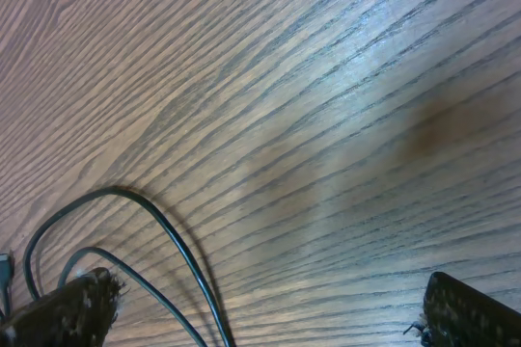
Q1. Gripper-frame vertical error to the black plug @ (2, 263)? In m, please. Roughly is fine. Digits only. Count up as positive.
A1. -0.12

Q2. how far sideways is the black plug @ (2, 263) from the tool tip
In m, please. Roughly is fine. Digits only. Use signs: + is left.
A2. +0.24

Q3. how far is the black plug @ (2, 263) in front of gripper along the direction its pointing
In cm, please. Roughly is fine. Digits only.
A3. 14

